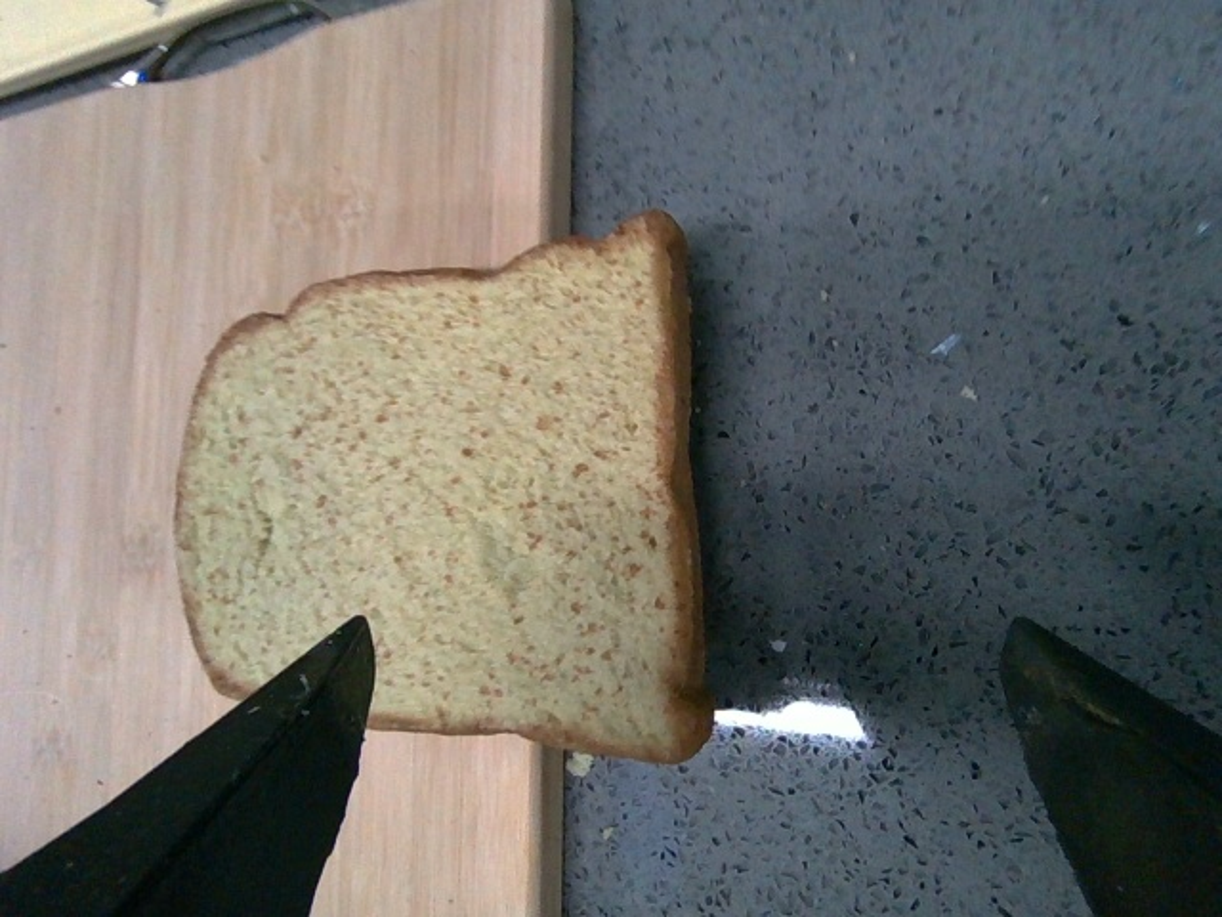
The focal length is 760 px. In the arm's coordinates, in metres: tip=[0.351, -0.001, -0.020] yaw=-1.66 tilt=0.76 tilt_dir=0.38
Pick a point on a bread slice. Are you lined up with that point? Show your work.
Bread slice: pixel (434, 453)
Going straight down, the gripper lands at: (782, 613)
Offset right in the image ≈ -0.073 m
Offset up in the image ≈ 0.036 m
Image right, in the arm's axes = (cos(yaw), sin(yaw)) = (cos(-1.66), sin(-1.66)) = (-0.089, -0.996)
Image up, in the arm's axes = (-sin(yaw), cos(yaw)) = (0.996, -0.089)
Move = offset right × image right + offset up × image up = -0.073 × (-0.089, -0.996) + 0.036 × (0.996, -0.089) = (0.042, 0.070) m
New position = tip + move = (0.351, -0.001) + (0.042, 0.070) = (0.393, 0.069) m
Distance to move = √(0.042² + 0.070²) = 0.082 m
Lined up (within 0.02 m)? 0.082 ≥ 0.02, so no
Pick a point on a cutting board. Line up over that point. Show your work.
Cutting board: pixel (396, 138)
Going straight down, the gripper lands at: (782, 613)
Offset right in the image ≈ -0.099 m
Offset up in the image ≈ 0.126 m
Image right, in the arm's axes = (cos(yaw), sin(yaw)) = (cos(-1.66), sin(-1.66)) = (-0.089, -0.996)
Image up, in the arm's axes = (-sin(yaw), cos(yaw)) = (0.996, -0.089)
Move = offset right × image right + offset up × image up = -0.099 × (-0.089, -0.996) + 0.126 × (0.996, -0.089) = (0.134, 0.087) m
New position = tip + move = (0.351, -0.001) + (0.134, 0.087) = (0.485, 0.086) m
Distance to move = √(0.134² + 0.087²) = 0.160 m
Lined up before moving (within 0.02 m)? 0.160 ≥ 0.02, so no
